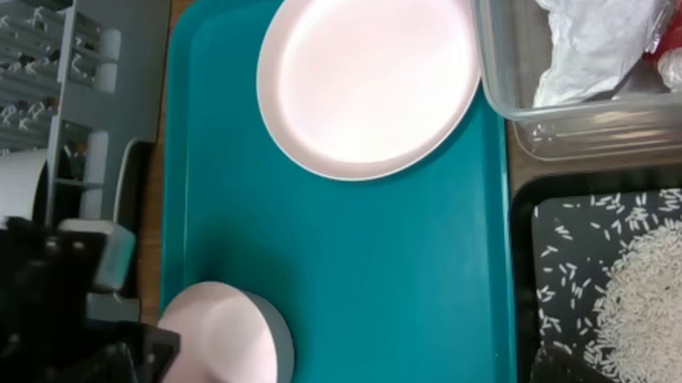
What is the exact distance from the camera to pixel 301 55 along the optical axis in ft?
1.38

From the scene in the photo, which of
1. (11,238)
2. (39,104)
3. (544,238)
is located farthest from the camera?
(39,104)

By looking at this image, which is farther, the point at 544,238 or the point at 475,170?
the point at 475,170

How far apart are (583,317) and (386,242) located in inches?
5.49

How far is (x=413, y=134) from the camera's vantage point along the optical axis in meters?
0.38

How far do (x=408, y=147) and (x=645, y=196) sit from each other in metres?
0.16

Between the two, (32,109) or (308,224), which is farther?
(32,109)

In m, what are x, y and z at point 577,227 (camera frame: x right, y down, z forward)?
(0.153, 0.023, 0.325)

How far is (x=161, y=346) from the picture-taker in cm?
34.0

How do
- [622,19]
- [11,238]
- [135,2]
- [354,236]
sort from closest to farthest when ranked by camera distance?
[11,238]
[622,19]
[354,236]
[135,2]

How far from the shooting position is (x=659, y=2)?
0.962 ft

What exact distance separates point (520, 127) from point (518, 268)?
0.10 m

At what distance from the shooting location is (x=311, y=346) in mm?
393

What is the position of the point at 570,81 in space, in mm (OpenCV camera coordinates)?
(141, -67, 307)

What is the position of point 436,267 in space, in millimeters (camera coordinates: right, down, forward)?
(68, 54, 360)

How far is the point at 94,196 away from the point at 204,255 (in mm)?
111

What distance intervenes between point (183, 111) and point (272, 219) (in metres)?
0.15

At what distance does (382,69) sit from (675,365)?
0.28 meters

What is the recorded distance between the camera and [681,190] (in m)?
0.30

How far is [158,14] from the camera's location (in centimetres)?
49.4

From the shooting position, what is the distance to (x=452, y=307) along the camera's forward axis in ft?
1.15

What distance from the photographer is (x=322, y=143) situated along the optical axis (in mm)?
403

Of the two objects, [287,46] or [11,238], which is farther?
[287,46]
